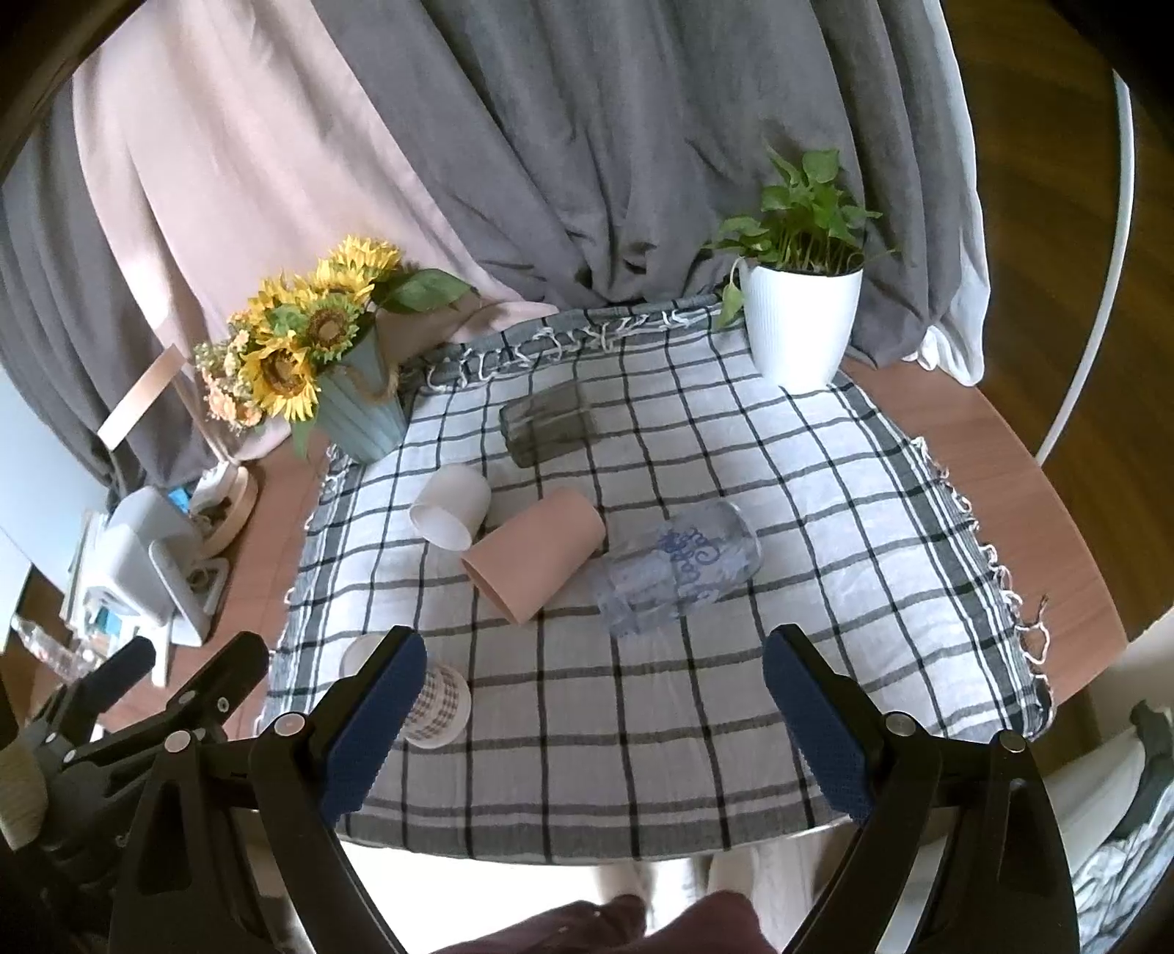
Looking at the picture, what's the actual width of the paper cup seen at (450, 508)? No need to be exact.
Something like 6 cm.
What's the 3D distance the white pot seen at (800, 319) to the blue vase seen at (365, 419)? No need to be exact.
Looks like 52 cm.
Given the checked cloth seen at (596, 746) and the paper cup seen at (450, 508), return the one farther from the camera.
Probably the paper cup.
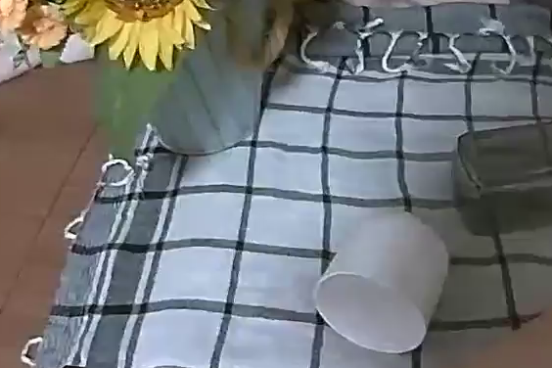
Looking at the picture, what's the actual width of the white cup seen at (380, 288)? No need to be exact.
Something like 6 cm.
